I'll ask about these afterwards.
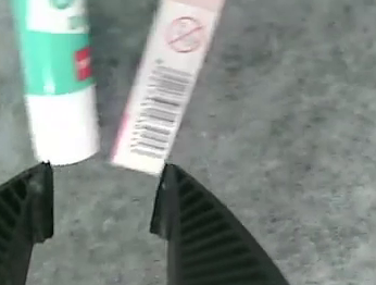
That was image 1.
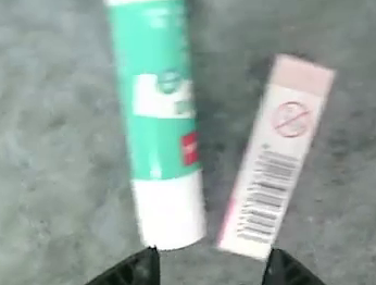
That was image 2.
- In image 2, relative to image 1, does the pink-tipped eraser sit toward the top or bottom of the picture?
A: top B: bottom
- B
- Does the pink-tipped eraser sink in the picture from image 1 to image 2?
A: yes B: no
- A
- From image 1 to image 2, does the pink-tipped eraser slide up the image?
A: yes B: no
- B
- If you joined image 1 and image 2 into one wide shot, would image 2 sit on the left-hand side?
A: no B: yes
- B
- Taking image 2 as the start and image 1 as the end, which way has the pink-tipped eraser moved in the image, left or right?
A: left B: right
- A
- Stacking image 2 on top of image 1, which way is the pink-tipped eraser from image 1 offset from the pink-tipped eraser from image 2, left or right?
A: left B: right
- A
